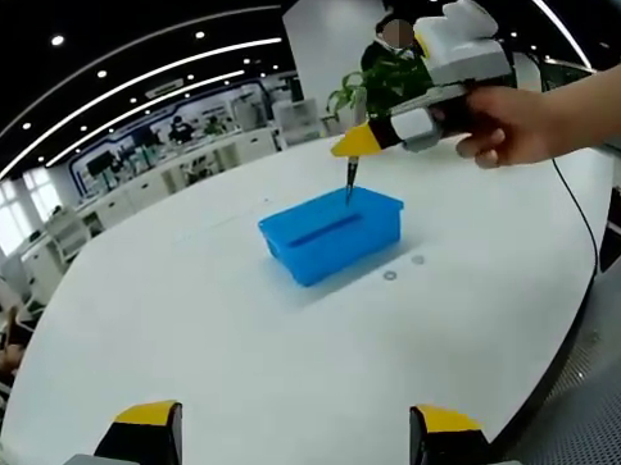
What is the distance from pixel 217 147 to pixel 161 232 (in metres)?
2.33

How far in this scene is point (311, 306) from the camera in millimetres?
284

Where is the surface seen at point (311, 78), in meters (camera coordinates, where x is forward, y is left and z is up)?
(3.334, -0.030, 2.155)

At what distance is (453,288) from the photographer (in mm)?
259

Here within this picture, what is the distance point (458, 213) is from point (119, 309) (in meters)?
0.58

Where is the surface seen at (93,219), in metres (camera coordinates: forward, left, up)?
(2.207, 2.292, 0.243)

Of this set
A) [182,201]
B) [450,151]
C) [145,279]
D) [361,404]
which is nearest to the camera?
[361,404]

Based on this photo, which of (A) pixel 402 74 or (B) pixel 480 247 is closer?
(B) pixel 480 247

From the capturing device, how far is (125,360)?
0.25m

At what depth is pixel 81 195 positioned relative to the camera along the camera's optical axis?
160.99 inches

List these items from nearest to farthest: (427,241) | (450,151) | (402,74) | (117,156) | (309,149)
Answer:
(427,241), (402,74), (450,151), (309,149), (117,156)

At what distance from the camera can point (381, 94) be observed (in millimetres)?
658

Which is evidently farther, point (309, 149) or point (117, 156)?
point (117, 156)

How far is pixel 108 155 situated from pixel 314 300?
232.19 inches

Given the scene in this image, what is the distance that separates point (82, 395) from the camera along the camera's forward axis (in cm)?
20.6

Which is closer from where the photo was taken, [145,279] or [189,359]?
[189,359]

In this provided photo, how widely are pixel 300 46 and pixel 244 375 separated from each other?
4.00m

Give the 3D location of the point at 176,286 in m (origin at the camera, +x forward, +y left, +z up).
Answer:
(0.381, 0.210, -0.079)

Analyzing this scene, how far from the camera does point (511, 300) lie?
22.2 centimetres

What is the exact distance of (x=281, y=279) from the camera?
33.7 cm

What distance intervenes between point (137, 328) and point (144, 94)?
230.28 inches

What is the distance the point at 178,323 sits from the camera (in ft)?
0.99

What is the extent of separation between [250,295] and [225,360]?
10.0cm
